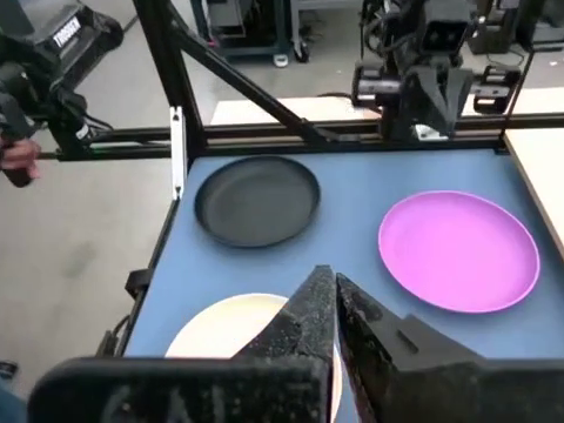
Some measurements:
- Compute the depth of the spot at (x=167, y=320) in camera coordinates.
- About 47.2 centimeters
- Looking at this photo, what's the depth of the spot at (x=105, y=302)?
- About 151.3 centimeters
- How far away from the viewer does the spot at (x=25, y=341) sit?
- About 143.4 centimeters
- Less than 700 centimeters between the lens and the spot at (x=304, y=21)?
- Yes
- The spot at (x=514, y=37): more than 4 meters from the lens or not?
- No
